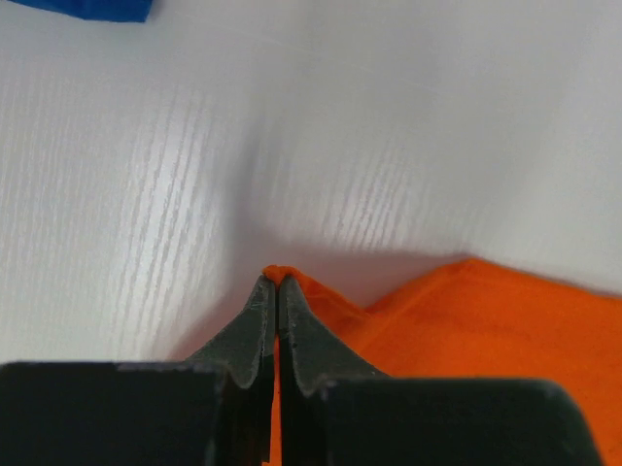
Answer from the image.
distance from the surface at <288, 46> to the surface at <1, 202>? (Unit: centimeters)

12.3 cm

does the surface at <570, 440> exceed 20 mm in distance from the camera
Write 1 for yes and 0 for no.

1

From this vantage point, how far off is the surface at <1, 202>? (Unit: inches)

6.0 in

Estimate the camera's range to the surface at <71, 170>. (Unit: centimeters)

15.2 cm

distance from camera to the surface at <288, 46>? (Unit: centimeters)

15.0 cm

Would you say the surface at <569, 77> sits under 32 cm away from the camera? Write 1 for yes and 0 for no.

1

